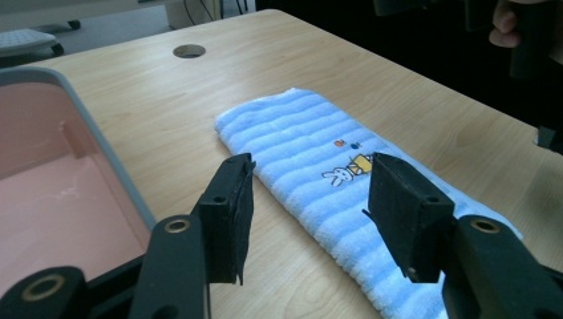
Of the spot at pixel x=53, y=219 and the spot at pixel x=307, y=57, which sits deeper in the scene?
1. the spot at pixel x=53, y=219
2. the spot at pixel x=307, y=57

2

The spot at pixel x=351, y=116 is how far from the camera?
1. 633 millimeters
2. 356 millimeters
3. 200 millimeters

2

Is the spot at pixel x=319, y=145 less than 360 millimeters away from where the picture was taken?
1. No
2. Yes

2

Depth estimate for the spot at pixel x=401, y=202, please.
1. 79 millimeters
2. 164 millimeters
3. 38 millimeters

1

Now find how far the spot at pixel x=351, y=116 is from the spot at pixel x=546, y=23.
1. 187 millimeters
2. 408 millimeters
3. 893 millimeters

1

Which is at a greater distance from the camera, the spot at pixel x=286, y=89 or the spot at pixel x=546, y=23?
1. the spot at pixel x=286, y=89
2. the spot at pixel x=546, y=23

1

